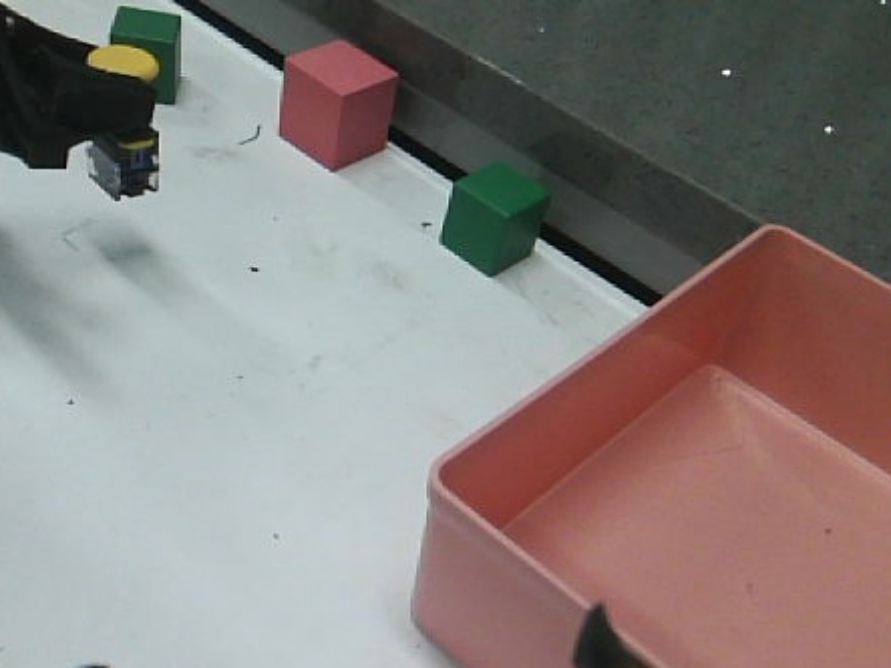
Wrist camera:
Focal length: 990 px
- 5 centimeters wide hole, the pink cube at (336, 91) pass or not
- No
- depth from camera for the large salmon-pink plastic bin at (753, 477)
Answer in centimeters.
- About 56.9 centimeters.
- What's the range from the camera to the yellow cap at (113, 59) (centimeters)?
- 54.1 centimeters, roughly.
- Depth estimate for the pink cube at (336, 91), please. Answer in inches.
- The depth is 27.1 inches.
